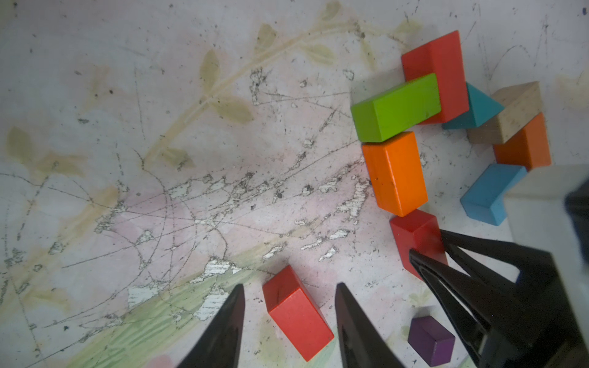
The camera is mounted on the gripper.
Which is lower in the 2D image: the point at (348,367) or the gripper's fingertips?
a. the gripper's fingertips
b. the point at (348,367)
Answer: b.
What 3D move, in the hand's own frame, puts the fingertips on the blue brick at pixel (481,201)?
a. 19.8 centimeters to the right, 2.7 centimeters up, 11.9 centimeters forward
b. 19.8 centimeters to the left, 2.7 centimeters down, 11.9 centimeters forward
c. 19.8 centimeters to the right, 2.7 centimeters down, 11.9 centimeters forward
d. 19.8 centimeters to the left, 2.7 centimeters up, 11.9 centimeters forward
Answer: c.
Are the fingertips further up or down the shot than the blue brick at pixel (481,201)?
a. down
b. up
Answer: a.
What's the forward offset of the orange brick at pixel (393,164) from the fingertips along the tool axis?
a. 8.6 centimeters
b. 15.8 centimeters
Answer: a.
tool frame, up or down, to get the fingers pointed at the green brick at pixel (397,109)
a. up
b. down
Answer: a.
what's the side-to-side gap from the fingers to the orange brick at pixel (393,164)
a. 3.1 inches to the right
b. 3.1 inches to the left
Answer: a.
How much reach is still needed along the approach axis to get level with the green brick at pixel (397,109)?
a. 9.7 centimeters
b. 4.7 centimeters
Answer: a.
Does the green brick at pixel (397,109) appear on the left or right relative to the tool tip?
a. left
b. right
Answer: b.
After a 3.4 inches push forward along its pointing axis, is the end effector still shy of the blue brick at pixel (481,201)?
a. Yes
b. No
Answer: a.
